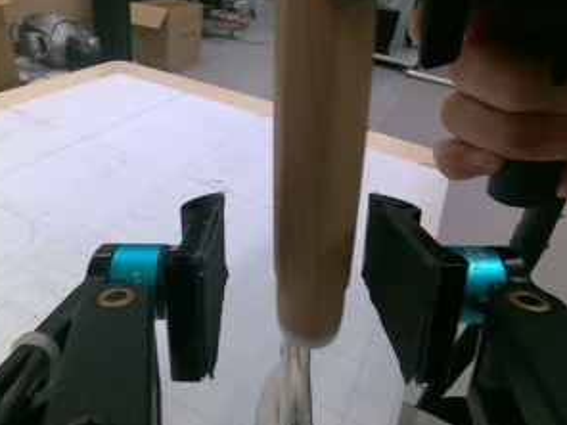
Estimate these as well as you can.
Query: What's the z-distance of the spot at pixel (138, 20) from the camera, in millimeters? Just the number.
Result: 2387
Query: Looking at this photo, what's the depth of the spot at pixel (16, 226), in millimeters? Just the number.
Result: 311
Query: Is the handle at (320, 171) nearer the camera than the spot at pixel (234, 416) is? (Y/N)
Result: Y.
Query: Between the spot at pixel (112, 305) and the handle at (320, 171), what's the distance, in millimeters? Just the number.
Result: 45
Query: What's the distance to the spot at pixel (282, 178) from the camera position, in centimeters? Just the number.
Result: 8.5
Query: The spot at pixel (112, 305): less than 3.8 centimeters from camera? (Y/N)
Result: N.
